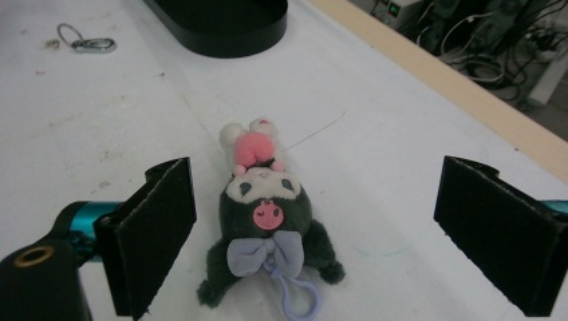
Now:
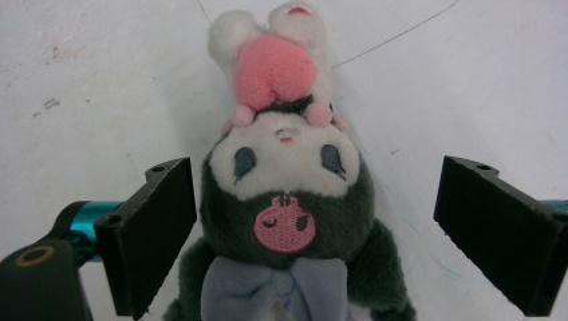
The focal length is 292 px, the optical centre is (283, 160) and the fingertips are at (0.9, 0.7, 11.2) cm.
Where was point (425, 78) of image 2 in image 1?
[333, 153]
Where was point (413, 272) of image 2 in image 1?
[342, 255]
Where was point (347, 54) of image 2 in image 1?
[289, 144]
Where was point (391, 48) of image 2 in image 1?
[312, 139]
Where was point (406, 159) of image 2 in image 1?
[329, 196]
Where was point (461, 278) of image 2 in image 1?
[369, 256]
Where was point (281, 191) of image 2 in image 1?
[265, 198]
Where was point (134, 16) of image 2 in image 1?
[159, 131]
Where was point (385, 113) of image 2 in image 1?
[313, 172]
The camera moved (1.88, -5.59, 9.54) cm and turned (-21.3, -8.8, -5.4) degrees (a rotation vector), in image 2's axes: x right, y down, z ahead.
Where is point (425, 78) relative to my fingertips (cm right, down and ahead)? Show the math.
Same point in image 1: (333, 153)
Lens distortion: small
Without the rotation = (333, 153) rotated by (21.3, 8.8, 5.4) degrees = (394, 43)
Disparity in y = 43 - 78 = -35 px
Pixels from centre = 43 - 160 = -117 px
Depth = (focal length * move down - pixels from centre * move ahead) / disparity = (292 * (-5.59) - (-117) * 9.54) / (-35) = (-1632.28 - (-1116.18)) / (-35) = -516.1 / (-35) = 14.7 cm
Right of the camera = (x - centre x) * depth / focal length = (425 - 283) * 14.7 / 292 = 7.1 cm
Down from the camera = (y - centre y) * depth / focal length = (78 - 160) * 14.7 / 292 = -4.1 cm
From the fingertips = (right, down, depth) - fingertips = (7.1, -4.1, 14.7) - (0.9, 0.7, 11.2) = (6.2, -4.8, 3.5) cm
Between the fingers? no
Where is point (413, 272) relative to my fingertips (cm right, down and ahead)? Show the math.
Same point in image 1: (342, 255)
Lens distortion: small
Without the rotation = (342, 255) rotated by (21.3, 8.8, 5.4) degrees = (382, 152)
Disparity in y = 152 - 272 = -120 px
Pixels from centre = 152 - 160 = -8 px
Depth = (focal length * move down - pixels from centre * move ahead) / disparity = (292 * (-5.59) - (-8) * 9.54) / (-120) = (-1632.28 - (-76.32)) / (-120) = -1555.96 / (-120) = 13.0 cm
Right of the camera = (x - centre x) * depth / focal length = (413 - 283) * 13.0 / 292 = 5.8 cm
Down from the camera = (y - centre y) * depth / focal length = (272 - 160) * 13.0 / 292 = 5.0 cm
From the fingertips = (right, down, depth) - fingertips = (5.8, 5.0, 13.0) - (0.9, 0.7, 11.2) = (4.9, 4.3, 1.8) cm
Between the fingers? no
